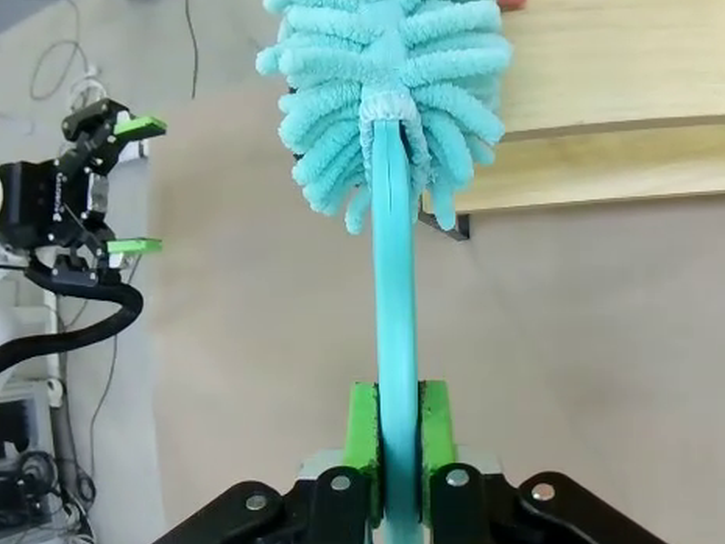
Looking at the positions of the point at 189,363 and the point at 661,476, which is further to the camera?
the point at 189,363

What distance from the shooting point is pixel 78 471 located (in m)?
1.947

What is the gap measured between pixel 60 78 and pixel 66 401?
4.255ft

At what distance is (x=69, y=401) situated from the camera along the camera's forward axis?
1.965 m

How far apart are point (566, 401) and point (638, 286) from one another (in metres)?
0.126

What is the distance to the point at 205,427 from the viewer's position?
67.5 centimetres

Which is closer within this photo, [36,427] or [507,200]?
[507,200]

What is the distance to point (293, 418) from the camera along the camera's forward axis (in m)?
0.624

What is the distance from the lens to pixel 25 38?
2141 millimetres

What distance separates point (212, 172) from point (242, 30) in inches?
47.97

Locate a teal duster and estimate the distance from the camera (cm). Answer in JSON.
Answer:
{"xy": [384, 21], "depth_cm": 13.4}

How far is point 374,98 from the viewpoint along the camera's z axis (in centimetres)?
13.2

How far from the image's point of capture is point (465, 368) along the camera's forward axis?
545 millimetres

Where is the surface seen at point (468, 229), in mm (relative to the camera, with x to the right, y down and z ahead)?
(103, -41, 548)

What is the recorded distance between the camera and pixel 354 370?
593mm

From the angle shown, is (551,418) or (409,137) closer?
(409,137)

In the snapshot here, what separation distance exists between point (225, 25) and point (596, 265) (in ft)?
5.272

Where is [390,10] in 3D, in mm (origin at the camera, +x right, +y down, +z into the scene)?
(7, -66, 134)
